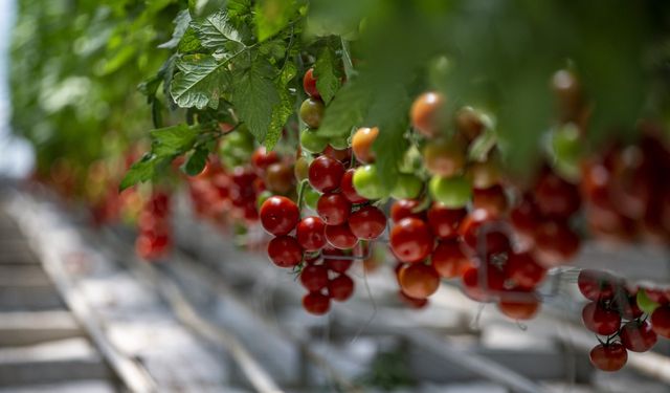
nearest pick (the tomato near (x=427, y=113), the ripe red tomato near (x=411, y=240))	the tomato
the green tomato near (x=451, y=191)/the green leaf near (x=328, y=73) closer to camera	the green tomato
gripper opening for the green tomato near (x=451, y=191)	3.0 centimetres
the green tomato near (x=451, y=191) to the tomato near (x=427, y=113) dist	8.4 centimetres
